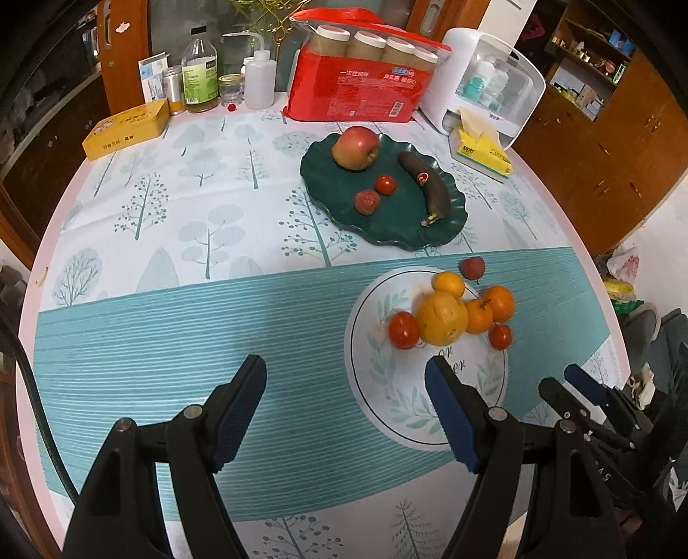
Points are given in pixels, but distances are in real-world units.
> I'd like to know the distance between the spot at pixel 140,282 and the spot at pixel 346,126.
43.9 centimeters
> Depth reading at the spot at pixel 203,203?
29.0 centimeters
> Distance of the spot at pixel 140,282 from the lens?
22.7 centimeters
> How far does the spot at pixel 346,126 lie from the point of view of this shot?
44.0 centimeters
